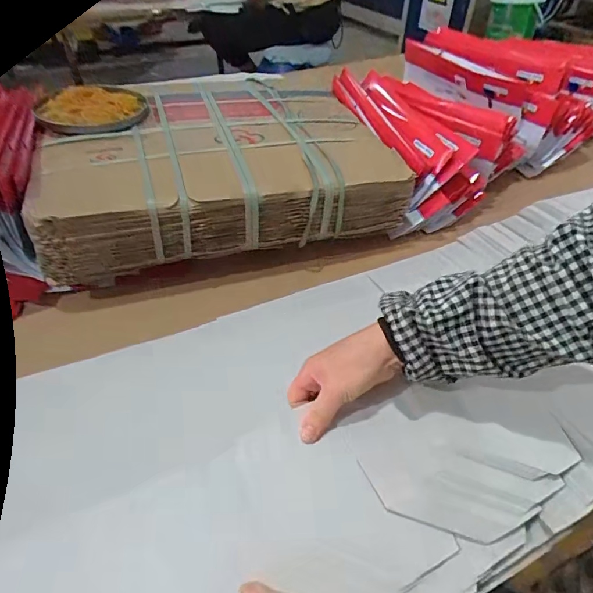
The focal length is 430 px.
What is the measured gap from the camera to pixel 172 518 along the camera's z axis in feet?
1.284

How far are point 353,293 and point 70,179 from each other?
1.297 ft

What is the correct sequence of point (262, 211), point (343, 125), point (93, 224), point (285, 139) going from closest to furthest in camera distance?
point (93, 224) → point (262, 211) → point (285, 139) → point (343, 125)

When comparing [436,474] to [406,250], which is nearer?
[436,474]

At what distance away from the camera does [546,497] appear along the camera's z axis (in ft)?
1.236

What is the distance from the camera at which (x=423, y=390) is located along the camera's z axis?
1.421ft

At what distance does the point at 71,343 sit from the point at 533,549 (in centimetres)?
55.5

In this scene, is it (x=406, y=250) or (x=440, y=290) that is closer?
(x=440, y=290)

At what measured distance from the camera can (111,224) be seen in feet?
1.679

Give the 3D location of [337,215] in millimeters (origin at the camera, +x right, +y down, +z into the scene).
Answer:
(58, -114, 616)

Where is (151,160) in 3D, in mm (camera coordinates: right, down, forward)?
(-193, -181, 577)

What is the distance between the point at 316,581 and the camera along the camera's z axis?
34.4 centimetres

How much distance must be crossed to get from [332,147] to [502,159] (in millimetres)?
351

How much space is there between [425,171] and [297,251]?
23.8 cm

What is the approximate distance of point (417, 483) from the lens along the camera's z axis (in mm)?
381

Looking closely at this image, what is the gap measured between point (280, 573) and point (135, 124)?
60.0 cm

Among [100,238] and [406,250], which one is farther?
[406,250]

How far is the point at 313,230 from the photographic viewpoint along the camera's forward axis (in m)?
0.619

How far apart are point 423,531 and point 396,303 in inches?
7.55

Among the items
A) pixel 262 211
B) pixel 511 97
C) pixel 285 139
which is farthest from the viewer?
pixel 511 97

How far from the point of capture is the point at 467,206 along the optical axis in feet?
2.471

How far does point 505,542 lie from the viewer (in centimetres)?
35.9

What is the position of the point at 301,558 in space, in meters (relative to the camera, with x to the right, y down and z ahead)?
(0.004, 0.214, 0.354)
